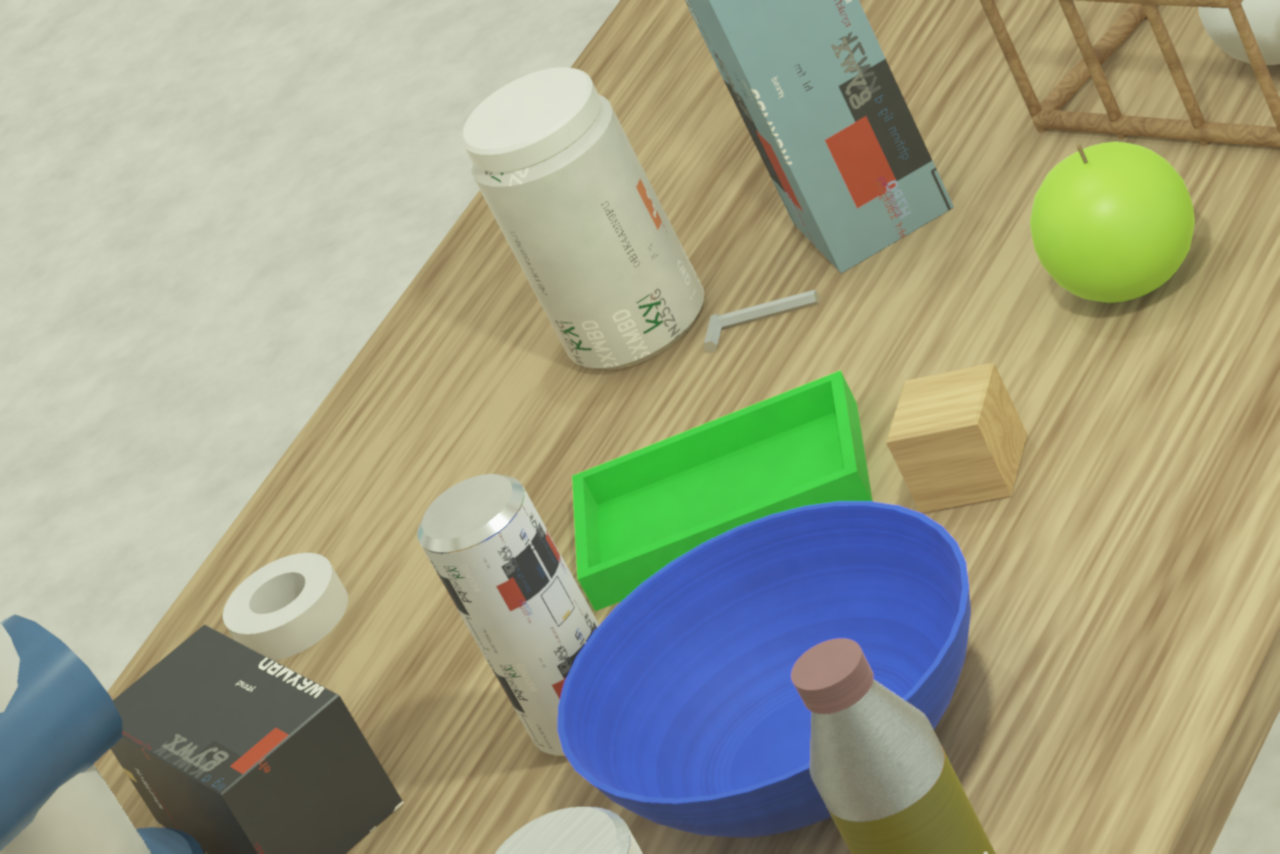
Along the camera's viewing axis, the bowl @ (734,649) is 193 centimeters out.
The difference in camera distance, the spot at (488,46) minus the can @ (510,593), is 268 centimeters.
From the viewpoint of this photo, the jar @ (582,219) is 216 centimeters away.
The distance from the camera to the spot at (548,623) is 191 centimeters.
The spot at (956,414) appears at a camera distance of 196 centimeters.
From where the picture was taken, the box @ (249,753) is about 194 centimeters away.
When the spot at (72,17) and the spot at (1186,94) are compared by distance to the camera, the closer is the spot at (1186,94).
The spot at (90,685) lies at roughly 189 centimeters from the camera.
